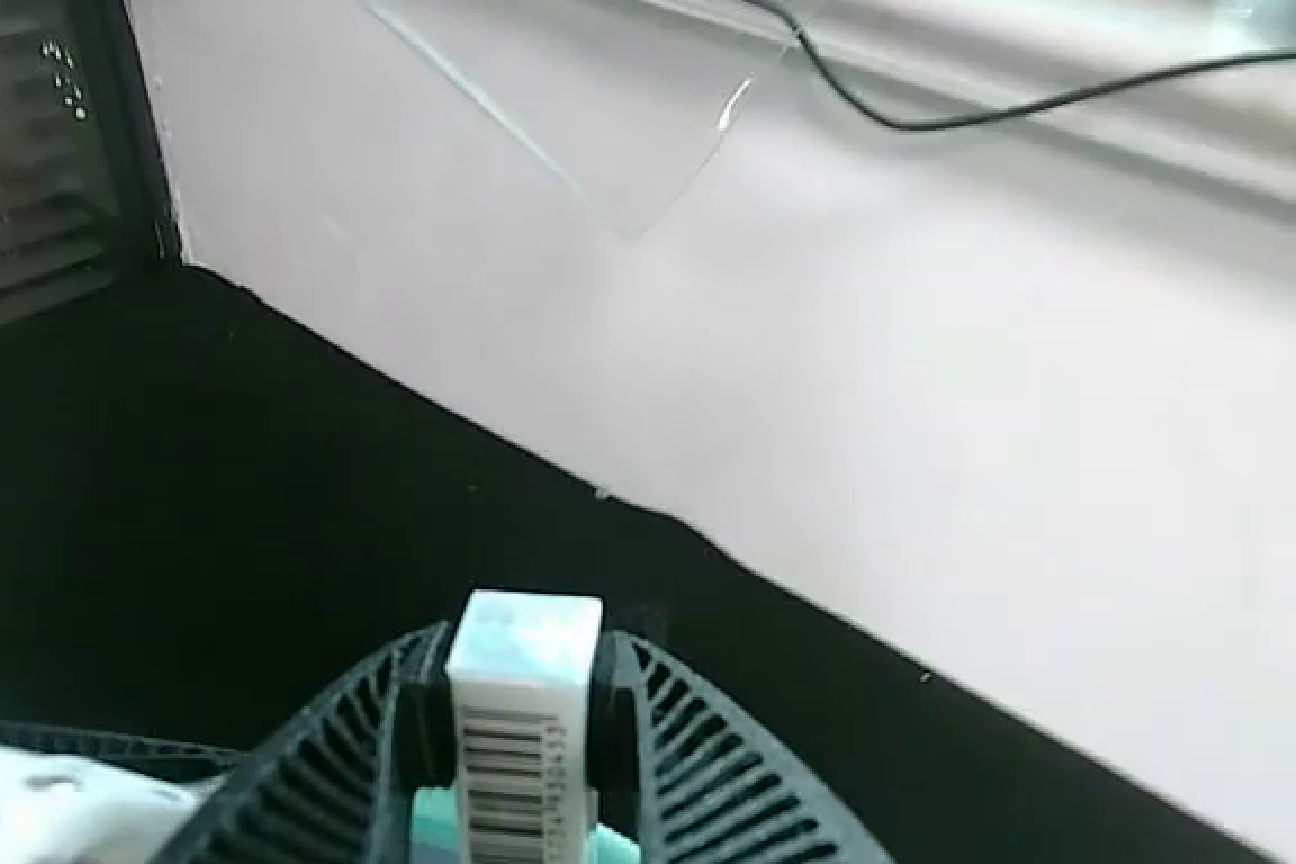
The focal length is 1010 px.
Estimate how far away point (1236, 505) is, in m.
0.340
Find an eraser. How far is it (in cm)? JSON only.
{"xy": [523, 757], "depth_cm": 12.5}
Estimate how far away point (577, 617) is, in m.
0.132
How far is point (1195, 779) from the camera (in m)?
0.401
